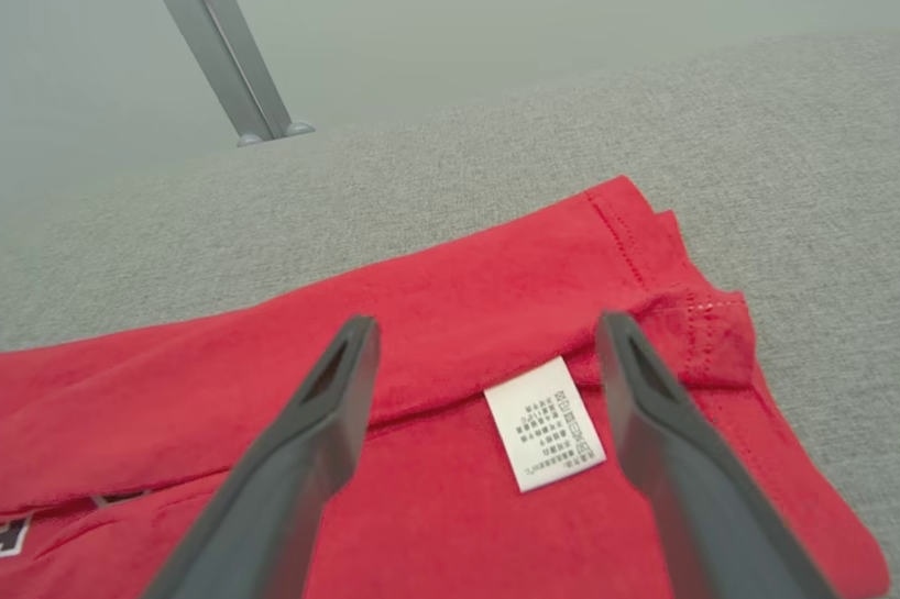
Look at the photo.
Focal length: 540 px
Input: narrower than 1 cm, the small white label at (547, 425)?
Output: No.
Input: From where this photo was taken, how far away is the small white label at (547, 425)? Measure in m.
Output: 0.158 m.
